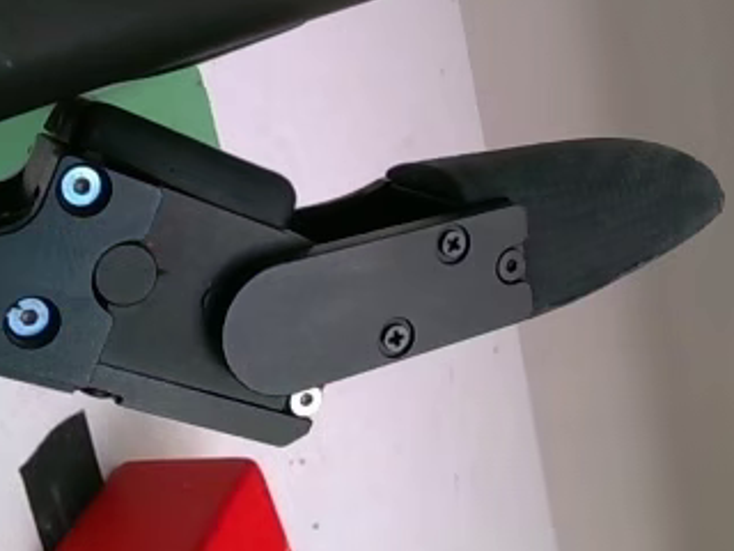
- camera depth of the spot at 641,40: 26 in
- camera depth of the spot at 560,389: 31 in
- camera depth of the spot at 439,460: 22 in
- camera depth of the spot at 574,400: 31 in
- camera depth of the spot at 81,418: 10 in
